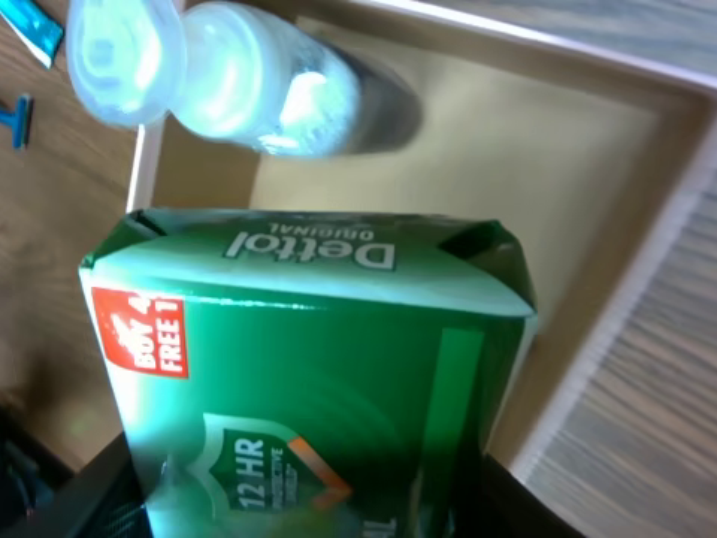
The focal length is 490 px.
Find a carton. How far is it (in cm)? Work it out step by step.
Position in the image: (314, 334)
Opposite edges: (109, 373), (508, 373)
Size in the image = 508 − 109 = 399 px
True size ≈ 4.9 cm
Distance = focal length × true size ÷ size in the image = 490 × 4.9 ÷ 399 = 6.0 cm
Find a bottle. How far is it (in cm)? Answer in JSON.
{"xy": [271, 91], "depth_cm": 14.6}
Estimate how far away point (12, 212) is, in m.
0.418
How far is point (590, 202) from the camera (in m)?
0.222
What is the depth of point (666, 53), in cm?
19.8
